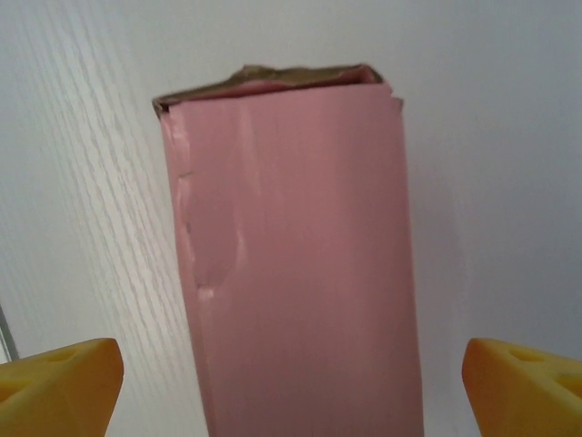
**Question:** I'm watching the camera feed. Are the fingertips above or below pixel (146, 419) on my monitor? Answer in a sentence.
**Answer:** The fingertips appear above pixel (146, 419) in the picture.

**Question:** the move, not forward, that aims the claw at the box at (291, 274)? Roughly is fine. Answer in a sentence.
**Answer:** In the plane normal to the approach direction, the tool must move to align with the box at (291, 274) by 0 centimetres left and 4 centimetres up.

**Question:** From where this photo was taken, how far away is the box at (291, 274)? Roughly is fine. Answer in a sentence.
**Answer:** As far as I can tell, the box at (291, 274) is 6 centimetres from the camera.

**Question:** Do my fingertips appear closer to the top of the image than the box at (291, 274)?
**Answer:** No.

